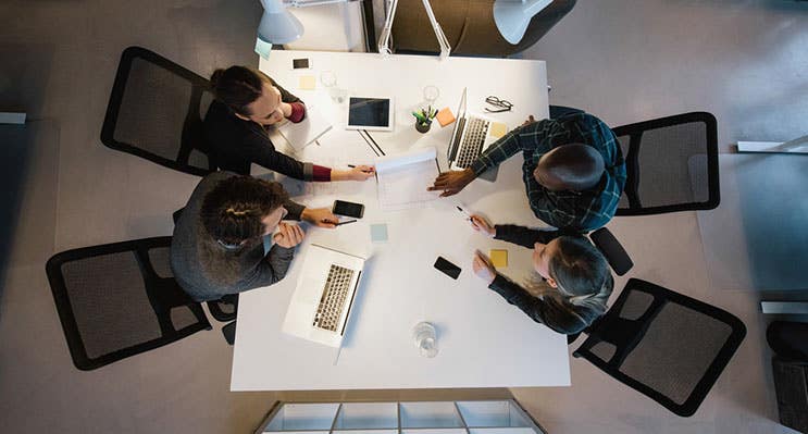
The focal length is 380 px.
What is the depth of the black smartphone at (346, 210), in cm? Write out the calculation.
Opposite edges: (332, 207), (364, 211)
True span across the line of sight ≈ 13.6 cm
Apparent span = sqrt((364 - 332)^2 + (211 - 207)^2) = 32 px
Distance from the camera = focal length * true span / apparent span = 380 * 13.6 / 32 = 161.5 cm
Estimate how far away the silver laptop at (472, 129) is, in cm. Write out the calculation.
Opposite edges: (467, 92), (448, 165)
True span across the line of sight ≈ 33.4 cm
Apparent span = sqrt((467 - 448)^2 + (165 - 92)^2) = 75 px
Distance from the camera = focal length * true span / apparent span = 380 * 33.4 / 75 = 169.2 cm
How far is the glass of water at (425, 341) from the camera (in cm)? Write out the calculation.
Opposite edges: (423, 321), (429, 357)
True span across the line of sight ≈ 14.7 cm
Apparent span = sqrt((429 - 423)^2 + (357 - 321)^2) = 36 px
Distance from the camera = focal length * true span / apparent span = 380 * 14.7 / 36 = 155.2 cm
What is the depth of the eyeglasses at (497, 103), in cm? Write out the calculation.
Opposite edges: (485, 102), (513, 104)
True span across the line of sight ≈ 12.9 cm
Apparent span = sqrt((513 - 485)^2 + (104 - 102)^2) = 28 px
Distance from the camera = focal length * true span / apparent span = 380 * 12.9 / 28 = 175.1 cm
